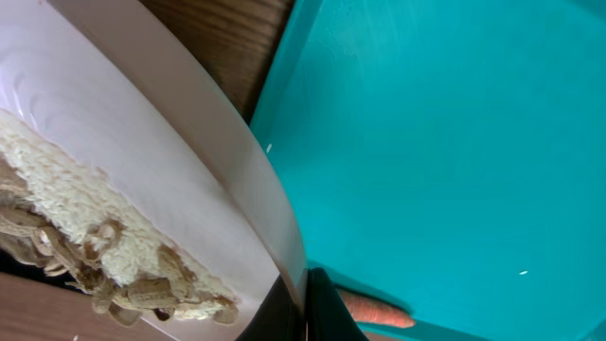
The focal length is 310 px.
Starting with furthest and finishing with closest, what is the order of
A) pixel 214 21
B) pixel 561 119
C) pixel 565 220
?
1. pixel 565 220
2. pixel 561 119
3. pixel 214 21

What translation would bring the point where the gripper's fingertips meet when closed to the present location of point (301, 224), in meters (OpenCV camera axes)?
(-0.001, 0.008, 0.149)

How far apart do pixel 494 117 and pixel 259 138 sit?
0.16m

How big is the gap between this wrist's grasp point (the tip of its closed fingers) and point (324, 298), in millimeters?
26

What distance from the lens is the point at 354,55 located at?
189 millimetres

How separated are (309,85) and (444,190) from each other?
0.13 meters

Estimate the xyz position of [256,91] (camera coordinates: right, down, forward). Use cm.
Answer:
(-3.1, -5.2, 19.9)

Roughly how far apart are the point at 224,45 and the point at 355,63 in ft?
0.27

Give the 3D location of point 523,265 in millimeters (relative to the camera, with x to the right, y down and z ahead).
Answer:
(199, 85, 276)

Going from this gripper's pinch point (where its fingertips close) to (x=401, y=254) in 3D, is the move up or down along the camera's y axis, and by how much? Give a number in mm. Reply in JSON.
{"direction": "down", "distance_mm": 37}

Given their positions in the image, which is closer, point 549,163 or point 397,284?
point 549,163

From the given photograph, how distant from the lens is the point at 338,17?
179 millimetres

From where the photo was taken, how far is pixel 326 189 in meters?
0.23

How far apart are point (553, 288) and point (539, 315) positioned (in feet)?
0.13

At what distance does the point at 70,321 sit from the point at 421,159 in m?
0.34

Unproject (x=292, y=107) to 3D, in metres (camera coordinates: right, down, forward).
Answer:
(-0.008, -0.042, 0.202)

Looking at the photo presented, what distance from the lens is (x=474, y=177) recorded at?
232mm

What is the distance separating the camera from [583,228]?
0.853 feet

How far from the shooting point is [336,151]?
21.7 centimetres

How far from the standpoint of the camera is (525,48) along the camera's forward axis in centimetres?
19.2

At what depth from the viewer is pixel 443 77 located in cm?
19.7

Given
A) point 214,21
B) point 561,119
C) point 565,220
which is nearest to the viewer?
point 214,21

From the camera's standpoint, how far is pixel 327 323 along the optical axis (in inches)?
2.37

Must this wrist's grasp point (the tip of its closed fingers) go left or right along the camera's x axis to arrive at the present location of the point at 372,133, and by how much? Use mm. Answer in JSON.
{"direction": "right", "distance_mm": 48}

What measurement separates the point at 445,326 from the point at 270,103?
0.28 metres

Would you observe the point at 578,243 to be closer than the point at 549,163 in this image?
No
